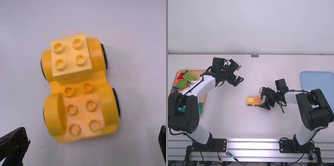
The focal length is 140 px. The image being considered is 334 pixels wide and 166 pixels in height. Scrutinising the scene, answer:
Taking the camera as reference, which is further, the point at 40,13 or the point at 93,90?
the point at 40,13

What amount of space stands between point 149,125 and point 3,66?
0.174 meters

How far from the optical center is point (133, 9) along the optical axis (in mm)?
170

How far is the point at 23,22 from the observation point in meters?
0.195

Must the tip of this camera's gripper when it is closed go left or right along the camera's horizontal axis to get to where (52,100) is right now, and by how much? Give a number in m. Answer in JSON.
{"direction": "left", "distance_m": 0.031}

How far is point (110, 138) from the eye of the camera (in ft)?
0.386

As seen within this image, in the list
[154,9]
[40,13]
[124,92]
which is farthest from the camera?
[40,13]

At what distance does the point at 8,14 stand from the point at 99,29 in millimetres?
140

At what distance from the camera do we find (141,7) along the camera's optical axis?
0.169m

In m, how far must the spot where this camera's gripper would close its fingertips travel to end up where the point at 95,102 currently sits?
0.025

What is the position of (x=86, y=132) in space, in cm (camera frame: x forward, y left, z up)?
(10.5, -0.3, -3.9)

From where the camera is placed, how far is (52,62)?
0.112 meters

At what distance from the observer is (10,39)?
18.6 centimetres

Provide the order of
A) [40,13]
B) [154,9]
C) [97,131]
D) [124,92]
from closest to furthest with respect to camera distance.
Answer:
[97,131] → [124,92] → [154,9] → [40,13]

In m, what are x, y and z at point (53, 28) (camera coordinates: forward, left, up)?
(0.181, 0.039, 0.071)

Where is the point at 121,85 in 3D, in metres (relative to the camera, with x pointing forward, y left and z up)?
(0.134, -0.039, -0.003)

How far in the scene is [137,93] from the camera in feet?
0.420

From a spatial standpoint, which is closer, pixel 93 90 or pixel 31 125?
pixel 93 90

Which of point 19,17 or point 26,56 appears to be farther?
point 19,17

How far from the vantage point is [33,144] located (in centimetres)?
12.8

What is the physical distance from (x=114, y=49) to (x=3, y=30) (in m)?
0.156

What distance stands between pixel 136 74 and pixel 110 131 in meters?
0.066

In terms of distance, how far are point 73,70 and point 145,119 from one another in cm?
7.8

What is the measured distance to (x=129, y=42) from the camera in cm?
15.2

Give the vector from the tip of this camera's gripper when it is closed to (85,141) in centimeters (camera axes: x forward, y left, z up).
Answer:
(2.6, 0.5, -1.6)

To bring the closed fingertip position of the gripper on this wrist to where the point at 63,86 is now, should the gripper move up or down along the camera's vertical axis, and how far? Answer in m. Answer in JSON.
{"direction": "up", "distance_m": 0.033}
